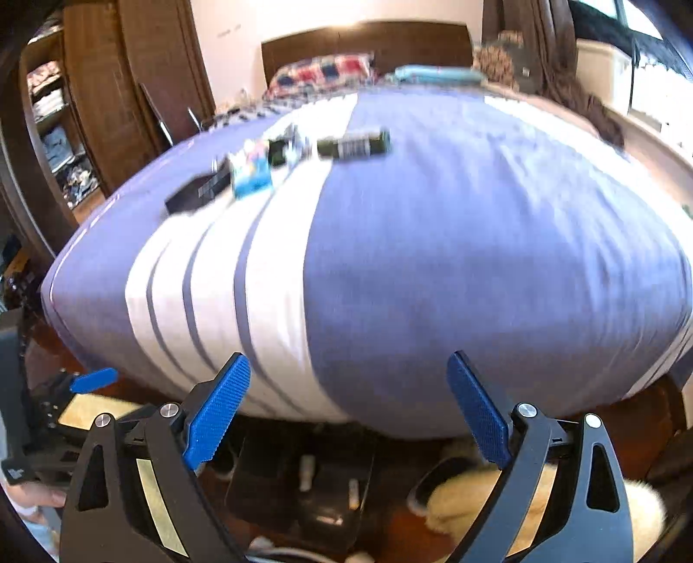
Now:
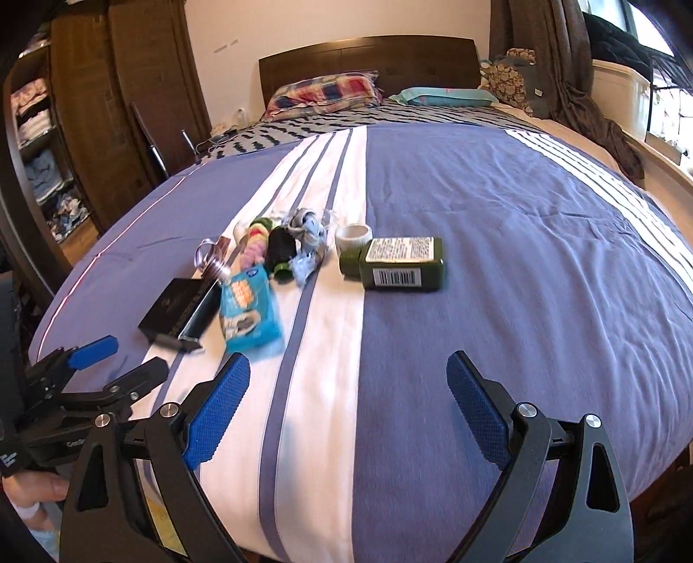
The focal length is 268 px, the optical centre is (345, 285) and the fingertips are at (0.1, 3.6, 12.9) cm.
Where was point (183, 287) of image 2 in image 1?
[202, 180]
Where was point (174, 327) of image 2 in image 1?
[196, 192]
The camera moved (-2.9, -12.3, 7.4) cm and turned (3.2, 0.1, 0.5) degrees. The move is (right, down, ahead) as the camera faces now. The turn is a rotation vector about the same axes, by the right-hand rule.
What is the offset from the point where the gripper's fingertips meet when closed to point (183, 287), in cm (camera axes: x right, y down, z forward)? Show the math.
In image 1: (202, 180)
Lens distortion: too large to triangulate
Estimated depth ≈ 22.4 cm
Right of the camera ≈ -15.7 cm
Down from the camera ≈ 0.3 cm
From the fingertips = (right, down, depth) − fingertips = (-15.7, 0.3, 22.4) − (0.1, 3.6, 12.9) = (-15.8, -3.3, 9.5) cm
Is that point where the fingertips would close? no
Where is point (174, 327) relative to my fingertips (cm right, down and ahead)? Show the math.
In image 1: (196, 192)
Lens distortion: too large to triangulate
Estimated depth ≈ 18.6 cm
Right of the camera ≈ -14.1 cm
Down from the camera ≈ 3.5 cm
From the fingertips = (right, down, depth) − fingertips = (-14.1, 3.5, 18.6) − (0.1, 3.6, 12.9) = (-14.2, -0.1, 5.7) cm
Is that point where the fingertips would close? no
